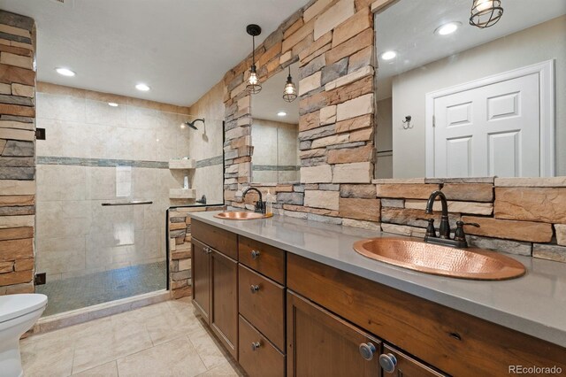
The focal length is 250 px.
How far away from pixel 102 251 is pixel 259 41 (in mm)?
2858

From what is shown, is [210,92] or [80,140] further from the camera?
[210,92]

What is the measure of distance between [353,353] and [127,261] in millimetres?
3027

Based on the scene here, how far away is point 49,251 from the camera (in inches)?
106

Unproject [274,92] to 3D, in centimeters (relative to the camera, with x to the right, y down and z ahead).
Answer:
(-7, -85, 221)

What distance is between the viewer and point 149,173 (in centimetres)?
324

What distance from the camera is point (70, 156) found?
285cm

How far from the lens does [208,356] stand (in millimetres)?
1755

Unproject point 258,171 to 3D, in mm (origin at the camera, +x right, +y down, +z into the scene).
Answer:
(-236, -167, 2416)

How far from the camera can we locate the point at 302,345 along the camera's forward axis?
103 cm

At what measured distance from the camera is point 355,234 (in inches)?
50.4

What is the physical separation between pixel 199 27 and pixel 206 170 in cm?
174

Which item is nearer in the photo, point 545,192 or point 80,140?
point 545,192

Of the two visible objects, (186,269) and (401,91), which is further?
(186,269)

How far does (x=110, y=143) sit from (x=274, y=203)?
2274mm

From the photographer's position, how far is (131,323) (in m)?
2.17

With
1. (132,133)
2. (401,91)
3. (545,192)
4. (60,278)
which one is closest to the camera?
(545,192)

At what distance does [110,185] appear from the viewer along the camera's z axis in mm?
2914

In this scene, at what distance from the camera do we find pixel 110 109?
10.1ft

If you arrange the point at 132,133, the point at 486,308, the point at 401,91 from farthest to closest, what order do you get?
the point at 132,133 → the point at 401,91 → the point at 486,308

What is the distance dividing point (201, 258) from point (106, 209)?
1.63 metres

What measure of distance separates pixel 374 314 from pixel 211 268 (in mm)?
1371

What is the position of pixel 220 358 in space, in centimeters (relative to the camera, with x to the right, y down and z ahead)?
(-43, 118, 173)
